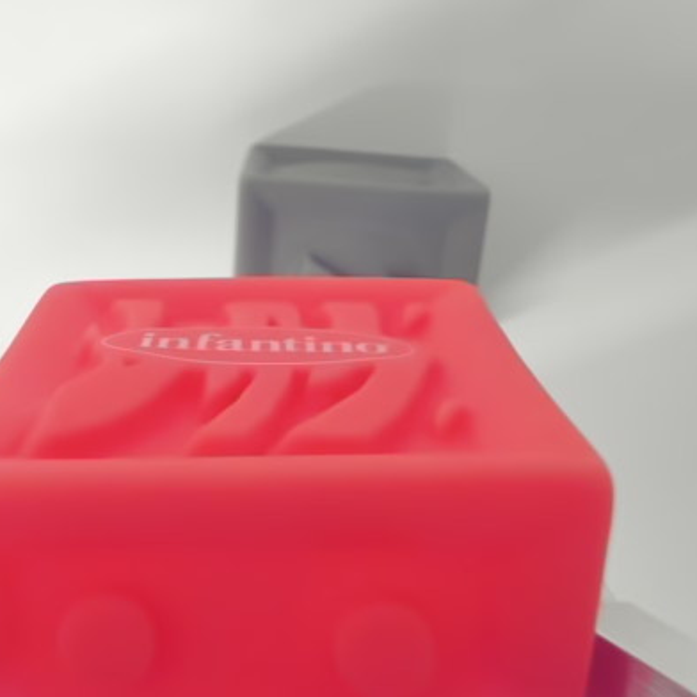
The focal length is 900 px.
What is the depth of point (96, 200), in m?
0.24
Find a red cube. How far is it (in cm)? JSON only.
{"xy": [226, 502], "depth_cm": 6.7}
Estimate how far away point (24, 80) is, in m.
0.23
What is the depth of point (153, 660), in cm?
7.2
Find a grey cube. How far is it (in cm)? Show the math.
Pixel: (326, 212)
Edge pixels: (240, 208), (485, 217)
Apparent size = sqrt((485 - 240)^2 + (217 - 208)^2) = 245 px
Physical size ≈ 5.2 cm
Depth = focal length * physical size / apparent size = 900 * 5.2 / 245 = 19.1 cm
